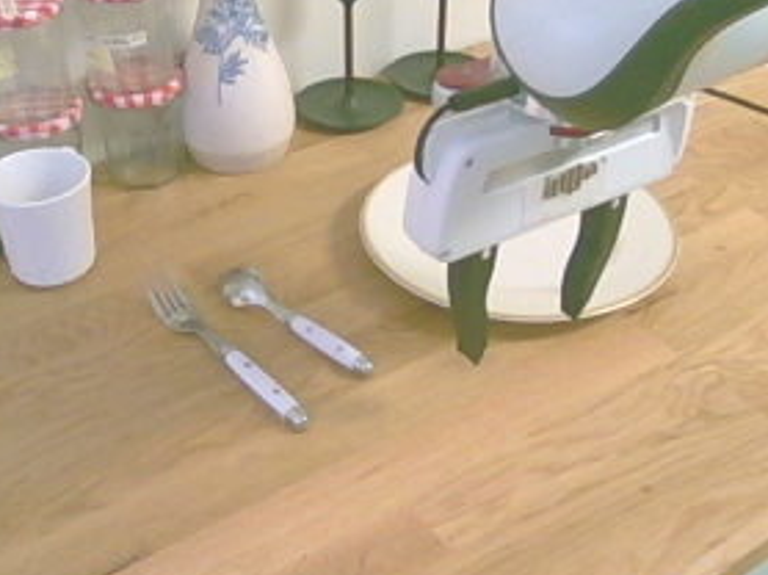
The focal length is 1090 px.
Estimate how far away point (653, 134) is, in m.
0.659
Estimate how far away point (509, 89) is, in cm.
58.9
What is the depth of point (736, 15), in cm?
39.6
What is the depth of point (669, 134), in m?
0.666
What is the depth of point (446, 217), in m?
0.593
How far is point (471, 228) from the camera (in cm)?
60.9
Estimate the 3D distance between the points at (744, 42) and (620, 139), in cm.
19.3
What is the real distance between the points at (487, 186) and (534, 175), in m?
0.033
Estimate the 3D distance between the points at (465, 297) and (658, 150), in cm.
14.9
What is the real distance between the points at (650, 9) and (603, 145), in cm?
23.3
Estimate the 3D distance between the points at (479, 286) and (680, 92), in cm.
22.2
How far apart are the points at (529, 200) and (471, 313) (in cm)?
8.5
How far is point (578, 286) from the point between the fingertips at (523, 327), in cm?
4.6
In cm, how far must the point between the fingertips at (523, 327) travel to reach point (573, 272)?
5.0
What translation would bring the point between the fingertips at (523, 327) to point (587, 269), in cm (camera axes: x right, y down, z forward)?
4.0, -3.8, -0.9
